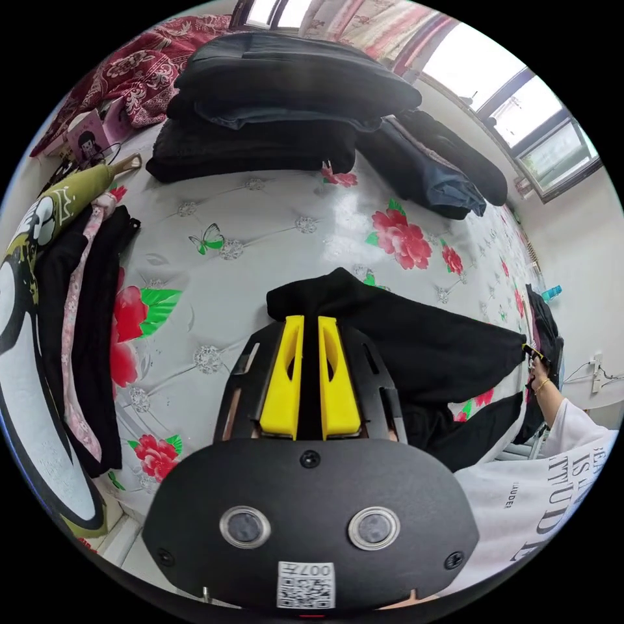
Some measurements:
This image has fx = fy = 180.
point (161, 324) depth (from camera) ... 0.168 meters
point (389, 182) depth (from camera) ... 0.314 meters
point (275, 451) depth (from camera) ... 0.047 meters
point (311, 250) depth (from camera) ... 0.234 meters
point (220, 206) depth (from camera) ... 0.213 meters
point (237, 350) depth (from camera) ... 0.187 meters
